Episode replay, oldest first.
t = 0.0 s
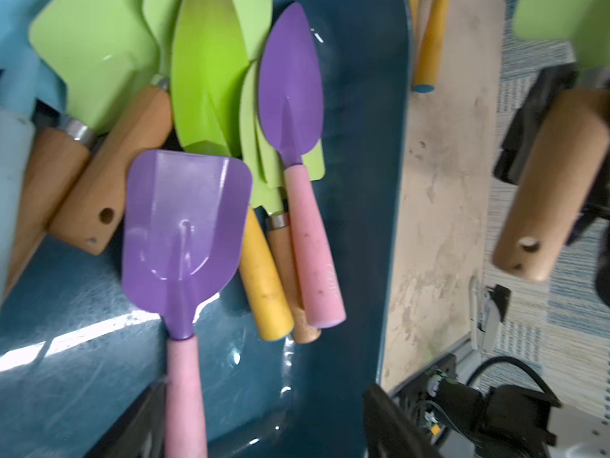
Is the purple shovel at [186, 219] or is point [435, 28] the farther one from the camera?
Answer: point [435, 28]
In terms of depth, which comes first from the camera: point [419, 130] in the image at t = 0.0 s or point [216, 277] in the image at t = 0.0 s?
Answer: point [216, 277] in the image at t = 0.0 s
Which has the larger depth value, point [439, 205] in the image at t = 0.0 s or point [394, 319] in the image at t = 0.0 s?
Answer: point [439, 205] in the image at t = 0.0 s
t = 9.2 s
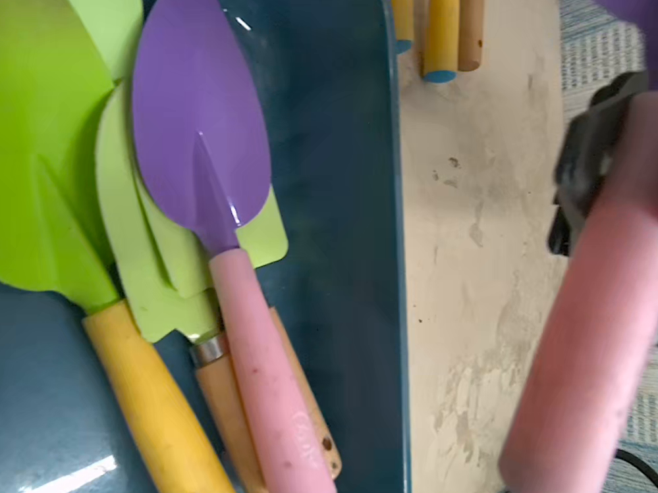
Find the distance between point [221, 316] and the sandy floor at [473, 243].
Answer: 0.276 meters
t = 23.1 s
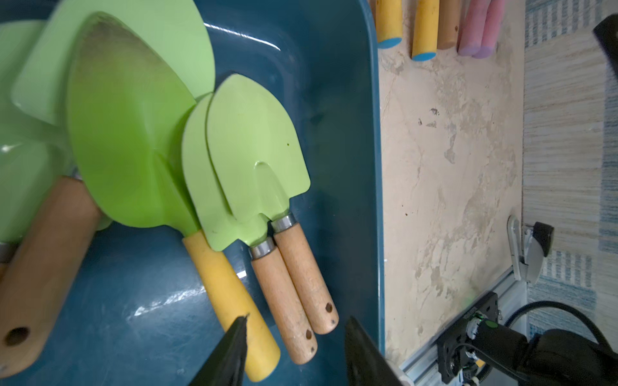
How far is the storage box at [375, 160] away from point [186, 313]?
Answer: 0.163 meters
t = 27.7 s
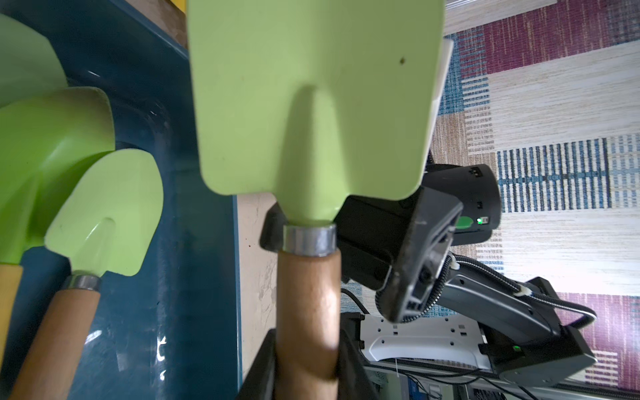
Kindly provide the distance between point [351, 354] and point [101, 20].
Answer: 0.210 meters
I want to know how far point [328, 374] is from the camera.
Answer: 0.071 meters
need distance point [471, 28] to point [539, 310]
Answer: 0.631 meters
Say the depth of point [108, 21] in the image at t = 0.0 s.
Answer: 0.109 meters
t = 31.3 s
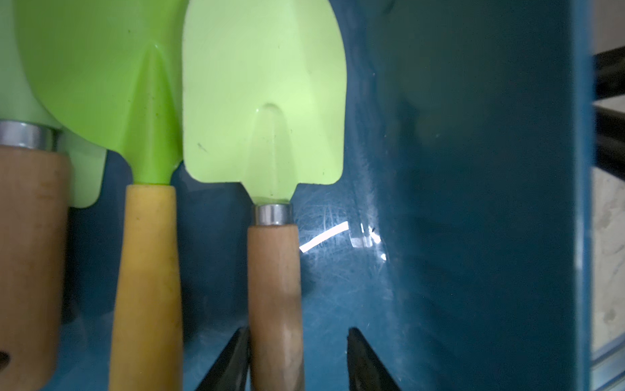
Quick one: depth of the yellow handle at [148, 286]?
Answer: 0.081 meters
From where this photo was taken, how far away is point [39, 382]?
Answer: 0.075 meters
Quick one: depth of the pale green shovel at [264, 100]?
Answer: 0.092 meters
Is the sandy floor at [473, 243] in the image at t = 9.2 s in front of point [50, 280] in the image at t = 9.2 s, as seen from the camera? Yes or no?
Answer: no
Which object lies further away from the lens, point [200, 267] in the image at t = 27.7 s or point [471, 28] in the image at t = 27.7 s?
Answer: point [471, 28] in the image at t = 27.7 s
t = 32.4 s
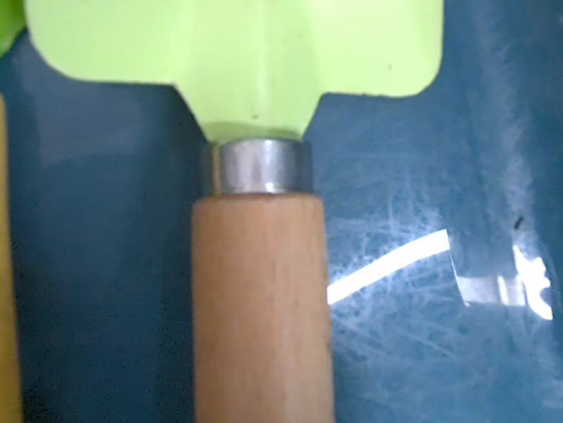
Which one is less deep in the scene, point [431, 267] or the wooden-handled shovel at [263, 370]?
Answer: the wooden-handled shovel at [263, 370]
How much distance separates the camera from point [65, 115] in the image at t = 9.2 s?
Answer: 0.147 meters
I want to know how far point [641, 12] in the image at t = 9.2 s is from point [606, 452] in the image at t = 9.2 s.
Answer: 0.107 meters
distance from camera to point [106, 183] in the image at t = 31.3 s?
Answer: 0.092 meters
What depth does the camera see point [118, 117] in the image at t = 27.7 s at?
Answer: 0.180 meters
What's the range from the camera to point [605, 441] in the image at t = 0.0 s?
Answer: 0.352 meters
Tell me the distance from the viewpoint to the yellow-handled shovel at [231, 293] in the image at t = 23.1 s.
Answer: 0.139 meters
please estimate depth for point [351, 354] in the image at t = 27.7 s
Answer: 0.074 meters
